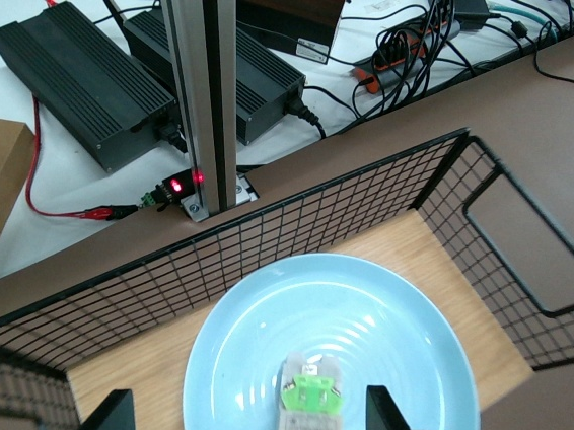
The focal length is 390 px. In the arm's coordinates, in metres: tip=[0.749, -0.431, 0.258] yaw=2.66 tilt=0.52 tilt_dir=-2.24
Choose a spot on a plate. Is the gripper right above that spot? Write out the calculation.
Plate: at (317, 304)
Spot straight below the gripper: (246, 406)
Offset right in the image ≈ 0.049 m
Offset up in the image ≈ 0.068 m
Image right, in the arm's axes = (cos(yaw), sin(yaw)) = (cos(2.66), sin(2.66)) = (-0.886, 0.463)
Image up, in the arm's axes = (-sin(yaw), cos(yaw)) = (-0.463, -0.886)
Move = offset right × image right + offset up × image up = 0.049 × (-0.886, 0.463) + 0.068 × (-0.463, -0.886) = (-0.075, -0.038) m
New position = tip + move = (0.749, -0.431) + (-0.075, -0.038) = (0.674, -0.469) m
Length of the move = √((-0.075)² + (-0.038)²) = 0.084 m
Lined up (within 0.02 m)? 0.084 ≥ 0.02, so no
